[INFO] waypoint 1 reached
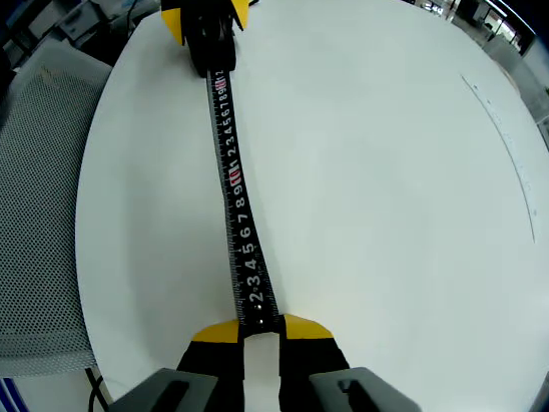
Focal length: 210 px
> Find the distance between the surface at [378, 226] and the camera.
Roughly 13.8 cm.
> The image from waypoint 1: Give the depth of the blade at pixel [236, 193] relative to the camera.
That's 13.8 cm.
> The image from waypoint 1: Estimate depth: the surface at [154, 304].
That's 12.5 cm.
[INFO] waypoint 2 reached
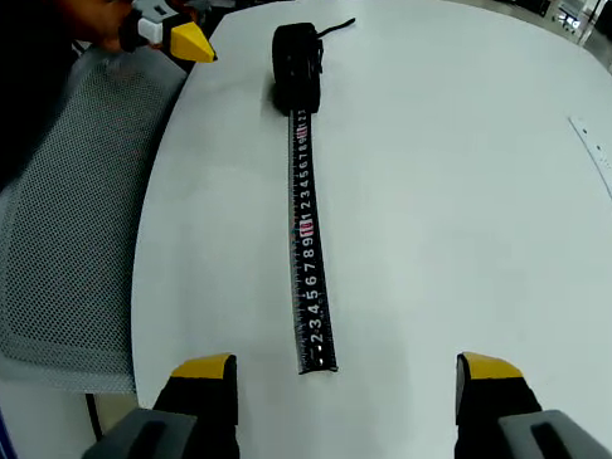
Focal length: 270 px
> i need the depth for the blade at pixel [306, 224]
Its depth is about 20.0 cm.
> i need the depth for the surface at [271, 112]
That's 27.0 cm.
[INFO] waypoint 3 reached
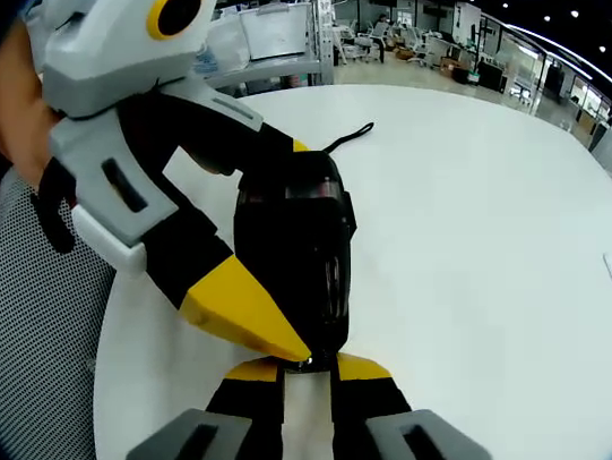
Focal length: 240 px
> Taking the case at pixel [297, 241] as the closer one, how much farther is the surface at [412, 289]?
5.8 cm more distance.
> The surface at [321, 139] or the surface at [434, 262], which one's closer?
Looks like the surface at [434, 262].
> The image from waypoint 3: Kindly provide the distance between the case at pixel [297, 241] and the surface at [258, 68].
They're about 88.4 cm apart.
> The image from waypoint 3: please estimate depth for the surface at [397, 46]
Maybe 346.2 cm.
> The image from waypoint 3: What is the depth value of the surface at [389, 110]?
Approximately 31.4 cm.
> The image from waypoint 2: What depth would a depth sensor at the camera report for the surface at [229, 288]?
Estimated at 20.0 cm.
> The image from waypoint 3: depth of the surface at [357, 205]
Somewhere near 19.0 cm.
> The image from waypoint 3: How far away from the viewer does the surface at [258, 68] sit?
Depth: 71.6 cm.
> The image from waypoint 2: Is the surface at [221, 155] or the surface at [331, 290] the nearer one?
Going with the surface at [331, 290].
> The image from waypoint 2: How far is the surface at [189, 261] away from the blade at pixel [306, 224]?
~10.8 cm
